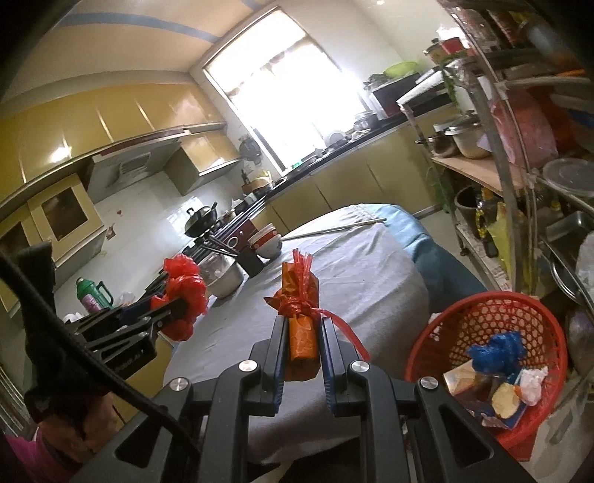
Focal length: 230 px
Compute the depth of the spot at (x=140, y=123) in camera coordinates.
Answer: 1111 millimeters
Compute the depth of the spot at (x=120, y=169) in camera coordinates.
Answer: 1072 millimeters
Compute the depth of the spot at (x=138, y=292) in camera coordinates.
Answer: 1234 millimeters
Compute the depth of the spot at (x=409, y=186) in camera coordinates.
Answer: 1489 millimeters
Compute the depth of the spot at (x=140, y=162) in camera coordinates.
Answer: 1232 millimeters
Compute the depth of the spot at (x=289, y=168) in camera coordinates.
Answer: 2291 millimeters
